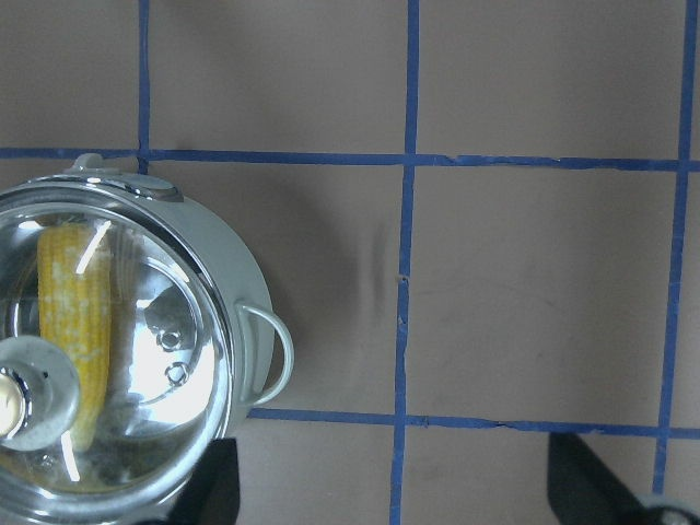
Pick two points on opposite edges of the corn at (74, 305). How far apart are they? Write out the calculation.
True size ≈ 17.3 cm
Edges: (73, 223), (77, 450)
Apparent size = sqrt((77 - 73)^2 + (450 - 223)^2) = 227 px
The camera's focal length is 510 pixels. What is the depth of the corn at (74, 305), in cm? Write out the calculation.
Distance = focal length * true size / apparent size = 510 * 17.3 / 227 = 38.9 cm
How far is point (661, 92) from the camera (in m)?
0.43
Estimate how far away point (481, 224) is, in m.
0.45
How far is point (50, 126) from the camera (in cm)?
46.5
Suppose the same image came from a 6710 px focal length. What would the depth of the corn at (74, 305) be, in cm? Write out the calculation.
Distance = focal length * true size / apparent size = 6710 * 17.3 / 227 = 511.4 cm
